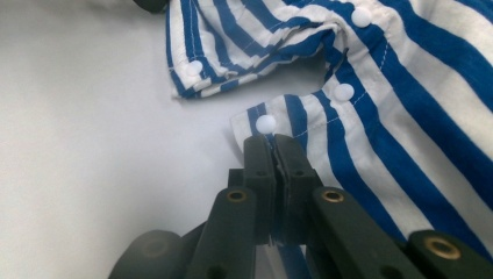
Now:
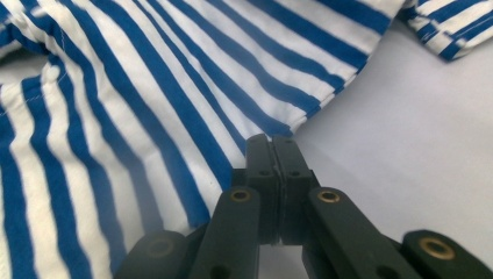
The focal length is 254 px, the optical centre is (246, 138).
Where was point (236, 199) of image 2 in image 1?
on the gripper
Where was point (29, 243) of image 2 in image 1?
out of view
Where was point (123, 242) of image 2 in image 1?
out of view
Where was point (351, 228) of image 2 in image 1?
on the gripper
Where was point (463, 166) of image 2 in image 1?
out of view
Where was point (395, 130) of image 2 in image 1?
out of view
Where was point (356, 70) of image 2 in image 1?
out of view
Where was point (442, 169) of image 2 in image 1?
out of view
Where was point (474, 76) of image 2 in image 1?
out of view
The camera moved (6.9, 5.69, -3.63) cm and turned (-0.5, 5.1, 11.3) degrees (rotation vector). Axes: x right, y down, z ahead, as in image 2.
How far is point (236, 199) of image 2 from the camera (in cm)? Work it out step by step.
Match in image 1: it moves with the camera, so can't triangulate
Estimated depth ≈ 6.8 cm
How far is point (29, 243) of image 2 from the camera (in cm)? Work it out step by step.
Match in image 1: out of view, so can't triangulate
Estimated depth ≈ 10.4 cm
